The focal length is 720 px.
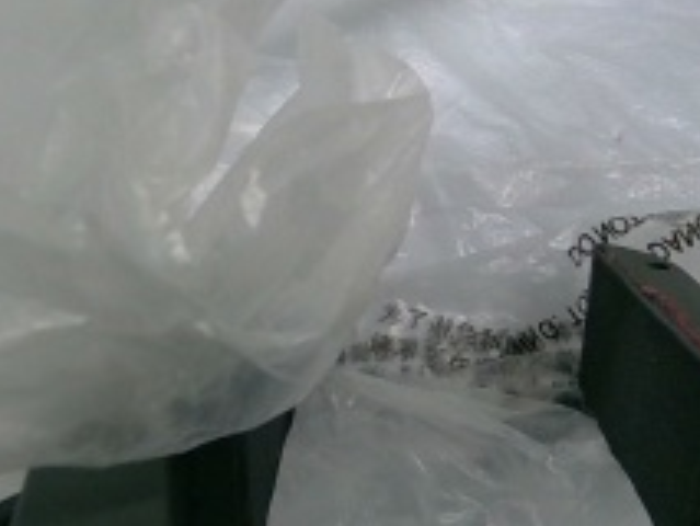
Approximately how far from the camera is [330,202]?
10.5cm

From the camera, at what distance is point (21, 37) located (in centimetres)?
13.1

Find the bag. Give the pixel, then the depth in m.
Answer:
(87, 198), 0.108 m

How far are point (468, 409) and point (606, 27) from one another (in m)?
0.075

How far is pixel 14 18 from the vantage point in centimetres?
13.3

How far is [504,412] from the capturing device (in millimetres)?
103

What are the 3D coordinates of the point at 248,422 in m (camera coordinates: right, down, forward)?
(-0.011, 0.017, 0.075)

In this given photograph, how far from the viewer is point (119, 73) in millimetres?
123

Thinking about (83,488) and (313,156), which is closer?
(83,488)

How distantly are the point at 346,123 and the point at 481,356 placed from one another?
41 millimetres

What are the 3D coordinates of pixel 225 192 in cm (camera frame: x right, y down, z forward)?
(-1.8, -1.0, 10.2)

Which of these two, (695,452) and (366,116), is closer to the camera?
(695,452)

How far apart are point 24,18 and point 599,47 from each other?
105mm

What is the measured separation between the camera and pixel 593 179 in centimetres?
11.4

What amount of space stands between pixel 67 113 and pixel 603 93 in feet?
0.298

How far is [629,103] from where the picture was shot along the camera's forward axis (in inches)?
4.69

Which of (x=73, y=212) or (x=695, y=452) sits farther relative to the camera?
(x=73, y=212)

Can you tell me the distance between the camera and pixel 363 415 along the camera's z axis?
0.104 m
